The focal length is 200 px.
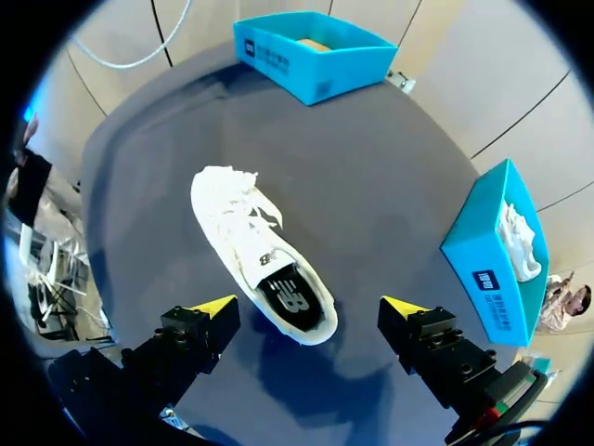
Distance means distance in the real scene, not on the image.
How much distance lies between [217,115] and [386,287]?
0.484 m

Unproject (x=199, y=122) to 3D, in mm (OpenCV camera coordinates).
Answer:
(-247, -237, 337)

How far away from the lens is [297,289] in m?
0.247

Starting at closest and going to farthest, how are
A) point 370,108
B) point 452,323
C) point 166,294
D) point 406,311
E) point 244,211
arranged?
point 452,323, point 406,311, point 244,211, point 166,294, point 370,108

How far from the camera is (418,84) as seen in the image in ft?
3.472

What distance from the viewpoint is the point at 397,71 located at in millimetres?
1615

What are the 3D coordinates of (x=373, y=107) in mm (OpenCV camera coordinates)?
(159, -303, 403)

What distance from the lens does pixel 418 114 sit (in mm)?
427

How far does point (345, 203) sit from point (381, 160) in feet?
0.436

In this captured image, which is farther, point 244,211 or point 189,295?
point 189,295

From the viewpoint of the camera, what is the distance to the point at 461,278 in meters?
0.310

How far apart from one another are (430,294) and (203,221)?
39.5 cm

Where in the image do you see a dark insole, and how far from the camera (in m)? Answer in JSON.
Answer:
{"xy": [291, 298], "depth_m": 0.246}

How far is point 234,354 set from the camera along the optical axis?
24.3 cm

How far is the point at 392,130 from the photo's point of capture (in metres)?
0.389

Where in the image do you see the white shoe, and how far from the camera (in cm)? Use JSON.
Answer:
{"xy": [259, 255], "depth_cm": 18.7}

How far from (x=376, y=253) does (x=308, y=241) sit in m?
0.115

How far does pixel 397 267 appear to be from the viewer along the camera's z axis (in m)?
0.309

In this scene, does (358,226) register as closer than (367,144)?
Yes

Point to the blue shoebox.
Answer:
(315, 57)
